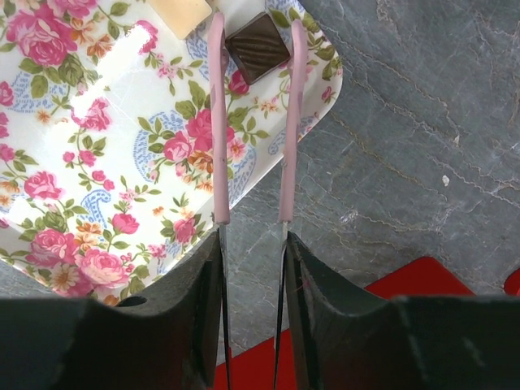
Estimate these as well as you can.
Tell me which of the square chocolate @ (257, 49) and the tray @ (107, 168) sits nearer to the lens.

Should be the square chocolate.

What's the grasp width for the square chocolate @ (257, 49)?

Around 2.5 cm across.

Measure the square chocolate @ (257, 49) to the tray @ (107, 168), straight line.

The distance is about 10.7 cm.

